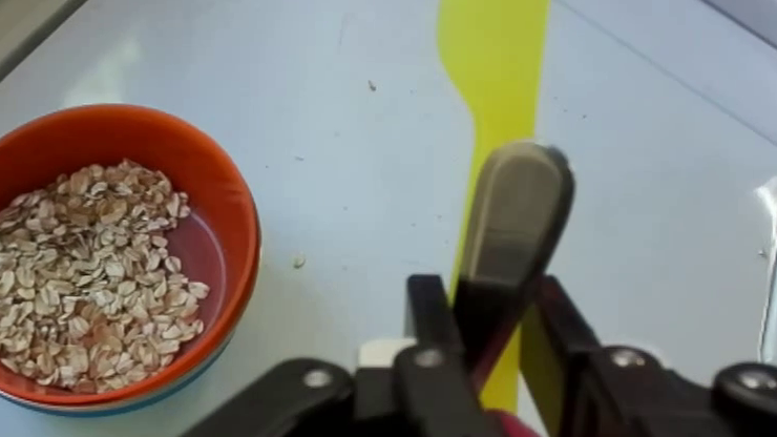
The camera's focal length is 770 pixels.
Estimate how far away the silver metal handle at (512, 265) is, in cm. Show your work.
True size ≈ 1.6 cm
Endpoints: (461, 254), (541, 272)
Size in pixels = √((541 - 461)² + (272 - 254)²) = 82 px
Distance = focal length × true size / size in pixels = 770 × 1.6 / 82 = 15.0 cm
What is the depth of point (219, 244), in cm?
33.2
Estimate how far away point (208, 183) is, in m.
0.322
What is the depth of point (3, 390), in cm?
26.8
